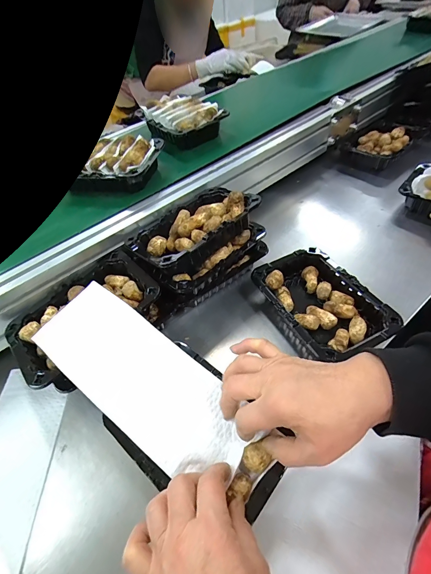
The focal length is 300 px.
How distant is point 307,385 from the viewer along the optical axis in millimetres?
251

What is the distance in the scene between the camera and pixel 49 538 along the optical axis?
0.993 feet

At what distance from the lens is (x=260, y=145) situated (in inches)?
22.62

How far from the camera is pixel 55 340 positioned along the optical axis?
0.360 m

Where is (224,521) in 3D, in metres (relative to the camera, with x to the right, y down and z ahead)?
(0.007, 0.171, 0.217)

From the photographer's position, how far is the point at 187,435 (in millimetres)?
305

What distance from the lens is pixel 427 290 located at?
1.495 feet

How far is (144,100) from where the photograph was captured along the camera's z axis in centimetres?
128.3

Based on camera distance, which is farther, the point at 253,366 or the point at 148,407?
the point at 148,407

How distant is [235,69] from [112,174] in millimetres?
910

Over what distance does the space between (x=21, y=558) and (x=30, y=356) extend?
200 millimetres

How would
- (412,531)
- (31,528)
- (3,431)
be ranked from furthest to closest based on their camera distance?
1. (3,431)
2. (31,528)
3. (412,531)

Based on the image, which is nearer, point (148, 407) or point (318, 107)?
point (148, 407)

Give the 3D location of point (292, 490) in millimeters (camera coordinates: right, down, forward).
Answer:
(84, 222, 324)

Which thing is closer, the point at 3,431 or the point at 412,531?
the point at 412,531

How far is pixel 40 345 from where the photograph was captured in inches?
14.11

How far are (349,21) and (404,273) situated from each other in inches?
55.42

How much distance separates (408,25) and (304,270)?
3.540ft

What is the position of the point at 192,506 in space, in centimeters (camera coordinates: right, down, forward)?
(-1.8, 17.3, 23.5)

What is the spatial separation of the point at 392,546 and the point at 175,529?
20.0 cm

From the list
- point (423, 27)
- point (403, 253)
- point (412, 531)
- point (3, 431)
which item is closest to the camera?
point (412, 531)

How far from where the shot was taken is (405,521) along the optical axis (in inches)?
10.93

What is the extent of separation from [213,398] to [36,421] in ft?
0.792
